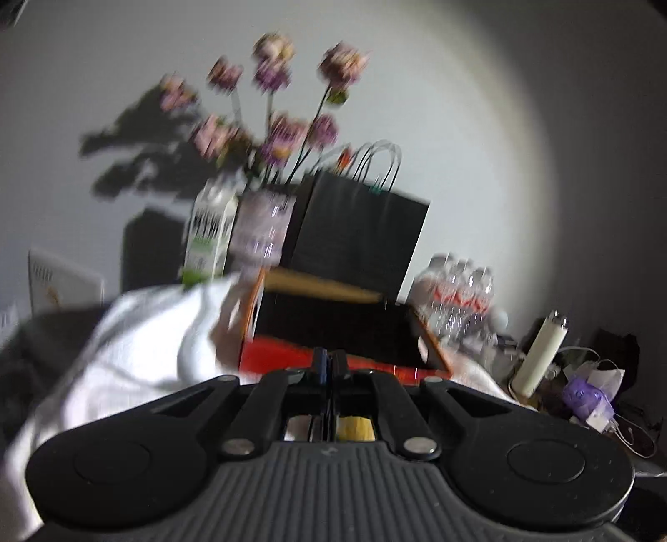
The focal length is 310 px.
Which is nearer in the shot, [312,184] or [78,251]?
[312,184]

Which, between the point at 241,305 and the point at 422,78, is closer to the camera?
the point at 241,305

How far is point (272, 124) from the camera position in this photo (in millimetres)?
497

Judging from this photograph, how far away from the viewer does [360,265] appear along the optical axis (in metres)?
0.67

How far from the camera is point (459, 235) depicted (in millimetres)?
763

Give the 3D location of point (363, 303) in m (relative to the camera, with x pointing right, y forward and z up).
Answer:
(0.065, 0.623, -0.049)

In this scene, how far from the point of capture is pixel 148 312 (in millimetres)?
395

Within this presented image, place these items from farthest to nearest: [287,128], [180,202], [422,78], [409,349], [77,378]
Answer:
[180,202]
[422,78]
[409,349]
[287,128]
[77,378]

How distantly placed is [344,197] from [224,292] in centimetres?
31.5

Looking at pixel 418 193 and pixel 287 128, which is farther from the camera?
pixel 418 193

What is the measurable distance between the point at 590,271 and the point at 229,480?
119.6 cm

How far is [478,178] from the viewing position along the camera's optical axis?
71.9cm

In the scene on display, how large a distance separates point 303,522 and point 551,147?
1.01 metres

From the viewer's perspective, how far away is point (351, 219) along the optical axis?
25.74 inches

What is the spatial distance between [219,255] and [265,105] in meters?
0.38

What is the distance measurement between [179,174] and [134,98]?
0.29 metres

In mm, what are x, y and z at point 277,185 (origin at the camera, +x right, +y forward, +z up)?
(-124, 689, 214)

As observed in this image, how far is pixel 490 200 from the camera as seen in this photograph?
73.6 centimetres

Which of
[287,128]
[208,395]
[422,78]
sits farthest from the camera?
[422,78]

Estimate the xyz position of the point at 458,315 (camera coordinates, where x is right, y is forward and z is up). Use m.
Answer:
(0.349, 0.799, -0.100)

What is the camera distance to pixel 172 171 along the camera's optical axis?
0.70m

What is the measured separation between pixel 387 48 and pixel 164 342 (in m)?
0.80

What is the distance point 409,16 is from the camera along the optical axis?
0.58m
